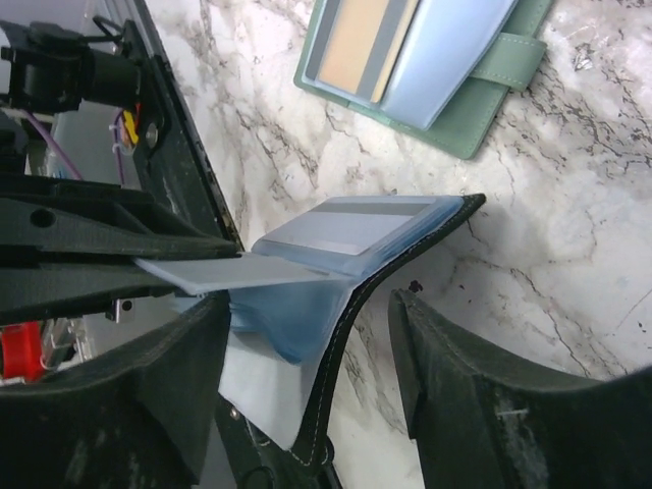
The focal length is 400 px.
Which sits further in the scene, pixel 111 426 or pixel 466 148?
pixel 466 148

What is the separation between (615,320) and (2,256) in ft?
0.88

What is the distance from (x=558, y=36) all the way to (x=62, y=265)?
0.25m

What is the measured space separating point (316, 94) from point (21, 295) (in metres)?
0.22

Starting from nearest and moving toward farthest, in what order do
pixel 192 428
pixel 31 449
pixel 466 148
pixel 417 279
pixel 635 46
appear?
1. pixel 31 449
2. pixel 192 428
3. pixel 635 46
4. pixel 466 148
5. pixel 417 279

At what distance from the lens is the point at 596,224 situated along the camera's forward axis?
6.94 inches

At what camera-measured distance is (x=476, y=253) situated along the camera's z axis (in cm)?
21.6

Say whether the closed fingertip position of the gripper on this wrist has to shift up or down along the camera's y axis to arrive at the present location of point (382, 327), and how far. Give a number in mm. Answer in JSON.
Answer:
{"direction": "down", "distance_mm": 33}

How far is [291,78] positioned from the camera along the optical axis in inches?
12.41

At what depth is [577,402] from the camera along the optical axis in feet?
0.14

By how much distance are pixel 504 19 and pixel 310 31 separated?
144 millimetres

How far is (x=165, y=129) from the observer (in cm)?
46.8

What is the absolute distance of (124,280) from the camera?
0.17m

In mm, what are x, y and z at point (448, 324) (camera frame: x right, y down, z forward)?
(32, 21, 107)

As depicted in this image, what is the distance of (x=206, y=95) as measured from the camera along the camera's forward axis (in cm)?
40.9

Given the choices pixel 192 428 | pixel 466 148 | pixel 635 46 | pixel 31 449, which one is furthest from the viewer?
pixel 466 148

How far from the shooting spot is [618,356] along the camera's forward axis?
17.2 cm

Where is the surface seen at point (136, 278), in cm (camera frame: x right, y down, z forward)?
(-8.5, 1.4, 17.5)

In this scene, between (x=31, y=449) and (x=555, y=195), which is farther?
(x=555, y=195)

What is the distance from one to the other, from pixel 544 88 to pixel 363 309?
16.6cm

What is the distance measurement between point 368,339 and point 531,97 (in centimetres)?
17.3

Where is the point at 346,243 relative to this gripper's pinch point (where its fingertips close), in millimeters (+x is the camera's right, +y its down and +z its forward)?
(13, -21, 26)

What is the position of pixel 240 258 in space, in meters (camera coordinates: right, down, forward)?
(-0.039, 0.005, 0.178)

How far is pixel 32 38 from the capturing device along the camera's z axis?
0.40m

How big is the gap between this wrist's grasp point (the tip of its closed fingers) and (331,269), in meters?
0.02

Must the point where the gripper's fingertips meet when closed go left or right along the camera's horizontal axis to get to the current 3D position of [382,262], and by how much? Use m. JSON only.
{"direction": "right", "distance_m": 0.026}
